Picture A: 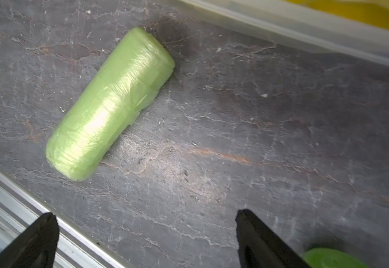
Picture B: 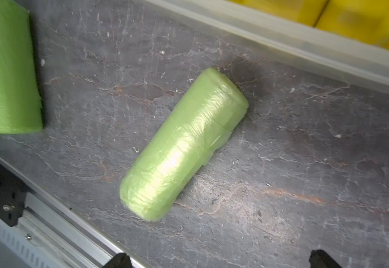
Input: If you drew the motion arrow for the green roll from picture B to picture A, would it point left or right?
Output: Left.
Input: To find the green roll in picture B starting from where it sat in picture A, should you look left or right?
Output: Right.
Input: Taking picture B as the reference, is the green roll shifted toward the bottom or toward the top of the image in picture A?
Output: Toward the top.
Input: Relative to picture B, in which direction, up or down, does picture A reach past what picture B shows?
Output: Down.
